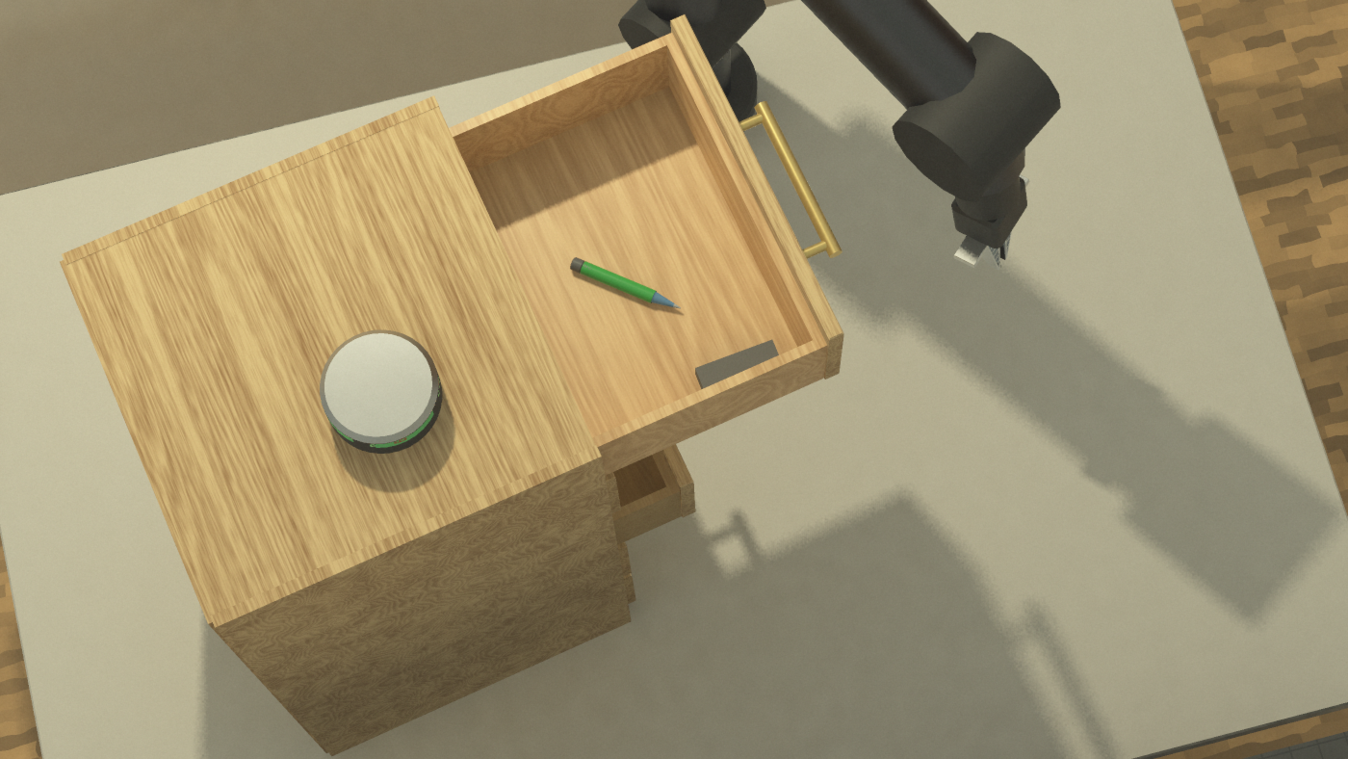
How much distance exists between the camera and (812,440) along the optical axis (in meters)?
2.536

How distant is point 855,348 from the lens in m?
2.561

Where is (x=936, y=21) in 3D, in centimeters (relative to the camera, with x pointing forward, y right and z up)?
(211.9, 20.6, 28.1)

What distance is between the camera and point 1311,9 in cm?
354.2

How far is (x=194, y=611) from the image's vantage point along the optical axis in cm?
250.1

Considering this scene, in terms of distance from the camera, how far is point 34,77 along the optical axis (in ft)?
9.051

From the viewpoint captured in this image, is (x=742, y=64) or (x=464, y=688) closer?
(x=464, y=688)

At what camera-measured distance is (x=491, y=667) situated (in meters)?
2.408

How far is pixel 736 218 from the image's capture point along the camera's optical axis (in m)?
2.096

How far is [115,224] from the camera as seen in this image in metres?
2.614

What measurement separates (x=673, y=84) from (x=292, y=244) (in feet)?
1.096

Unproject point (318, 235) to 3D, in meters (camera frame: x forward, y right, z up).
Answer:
(1.991, -0.263, 0.106)

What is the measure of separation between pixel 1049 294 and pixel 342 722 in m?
0.783

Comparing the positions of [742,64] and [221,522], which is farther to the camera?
[742,64]

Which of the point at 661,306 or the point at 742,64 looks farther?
the point at 742,64

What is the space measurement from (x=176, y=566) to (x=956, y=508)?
0.729m

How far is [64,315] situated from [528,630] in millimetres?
591
